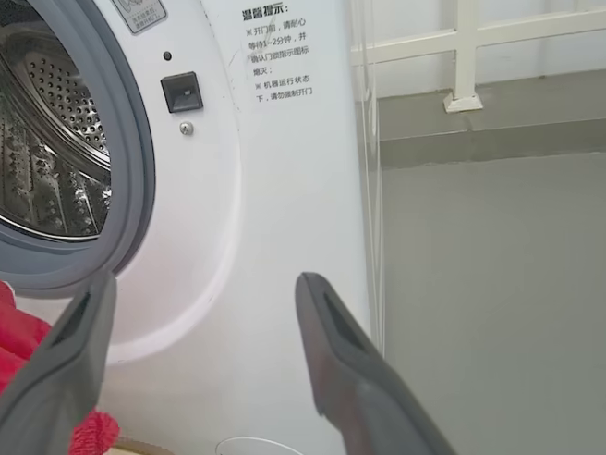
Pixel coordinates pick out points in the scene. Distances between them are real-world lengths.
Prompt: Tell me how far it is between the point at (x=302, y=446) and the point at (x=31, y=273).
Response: About 28.2 cm.

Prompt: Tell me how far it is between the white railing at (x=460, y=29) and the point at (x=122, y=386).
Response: About 87.6 cm.

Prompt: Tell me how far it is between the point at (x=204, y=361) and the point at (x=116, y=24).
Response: About 25.5 cm.

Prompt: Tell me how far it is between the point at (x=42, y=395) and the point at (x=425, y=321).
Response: About 65.8 cm.

